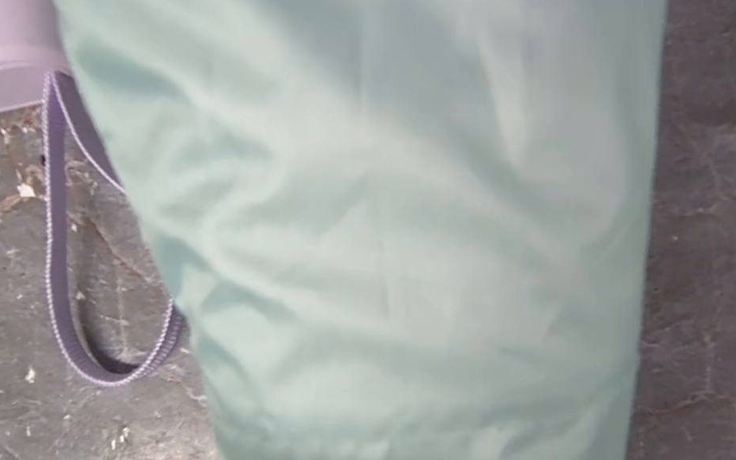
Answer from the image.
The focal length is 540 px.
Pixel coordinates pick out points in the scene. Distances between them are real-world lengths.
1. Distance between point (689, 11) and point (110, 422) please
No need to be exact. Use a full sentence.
In the real scene, point (689, 11) and point (110, 422) are separated by 174 millimetres, point to point.
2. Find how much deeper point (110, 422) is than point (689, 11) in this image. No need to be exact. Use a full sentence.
Seen from the camera, point (110, 422) lies further off than point (689, 11) by about 22 millimetres.
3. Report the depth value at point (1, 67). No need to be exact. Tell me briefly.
The range from the camera to point (1, 67) is 136 millimetres.
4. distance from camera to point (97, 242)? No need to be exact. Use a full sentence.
The estimated depth of point (97, 242) from the camera is 152 millimetres.
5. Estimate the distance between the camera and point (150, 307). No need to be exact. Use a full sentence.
The estimated depth of point (150, 307) from the camera is 147 millimetres.
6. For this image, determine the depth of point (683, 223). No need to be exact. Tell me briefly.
From the lens, point (683, 223) is about 119 millimetres away.
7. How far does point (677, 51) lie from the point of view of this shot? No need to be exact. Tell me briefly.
Point (677, 51) is at a depth of 124 millimetres.
